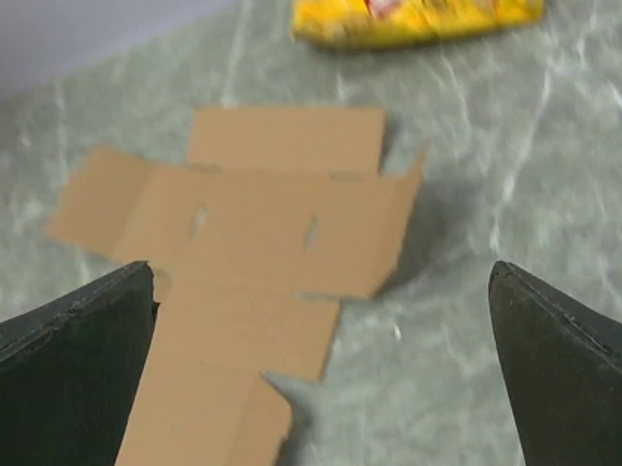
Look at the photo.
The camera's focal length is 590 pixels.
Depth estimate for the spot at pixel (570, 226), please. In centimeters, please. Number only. 37.4
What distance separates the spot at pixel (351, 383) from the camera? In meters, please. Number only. 0.375
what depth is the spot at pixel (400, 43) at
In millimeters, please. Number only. 513
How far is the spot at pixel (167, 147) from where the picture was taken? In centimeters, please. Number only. 55.0
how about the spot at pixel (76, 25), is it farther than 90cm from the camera No
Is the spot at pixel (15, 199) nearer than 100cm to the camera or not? Yes
